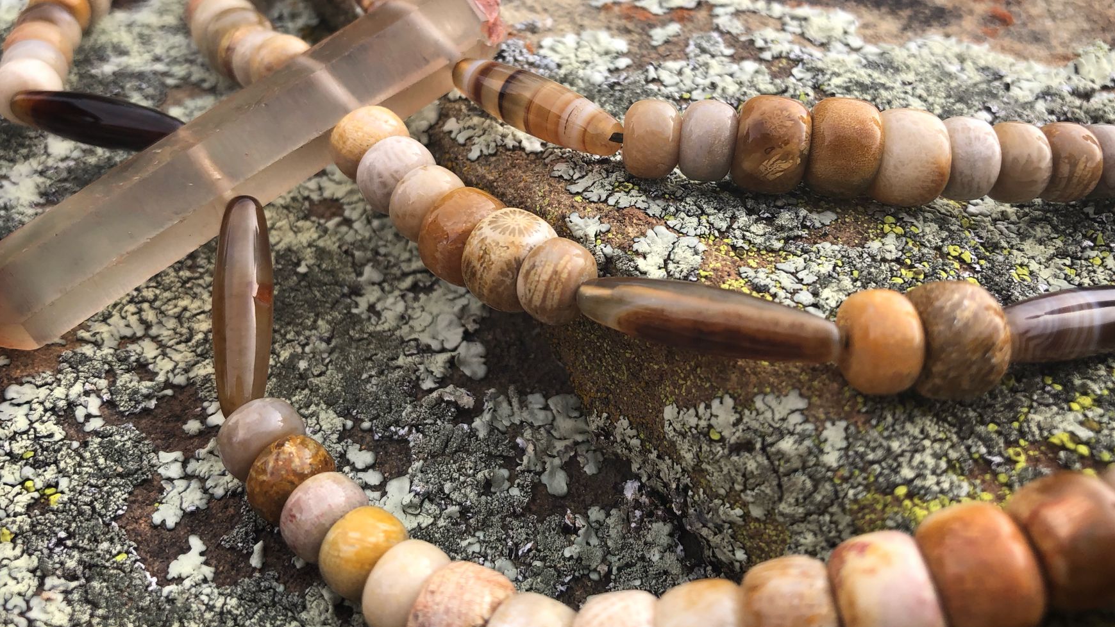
the brown agate tube bead seen at x=708, y=319 tip-to-tip length: 3 centimeters
distance between the striped agate bead seen at x=538, y=106 and the honey colored bead seen at x=983, y=573: 7 centimeters
